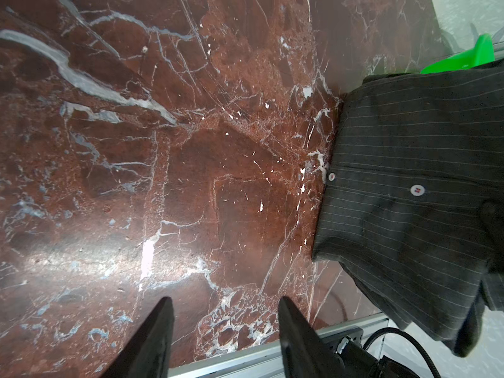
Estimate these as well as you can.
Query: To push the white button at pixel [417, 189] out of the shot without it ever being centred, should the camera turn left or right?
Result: left
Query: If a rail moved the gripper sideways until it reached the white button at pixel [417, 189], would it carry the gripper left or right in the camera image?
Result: right
